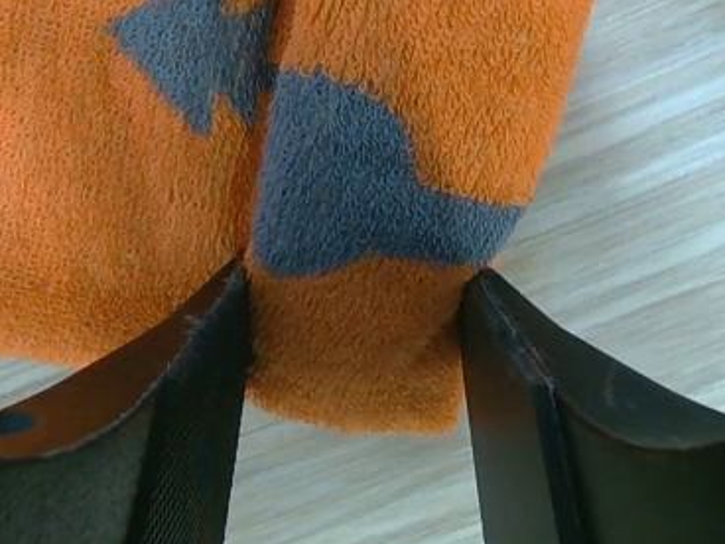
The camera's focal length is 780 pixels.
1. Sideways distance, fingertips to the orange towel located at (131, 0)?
About 4 cm left, I think.
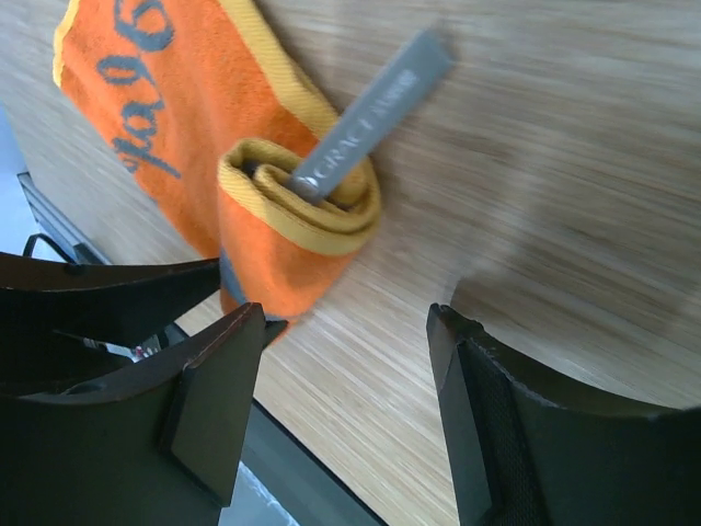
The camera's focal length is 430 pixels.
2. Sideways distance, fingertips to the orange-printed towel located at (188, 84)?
About 7 cm left, I think.
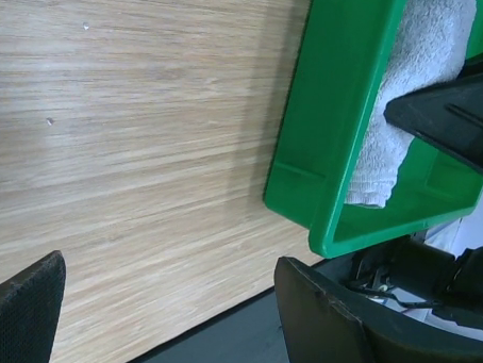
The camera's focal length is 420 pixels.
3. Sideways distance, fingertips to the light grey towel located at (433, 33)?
About 15 cm right, I think.
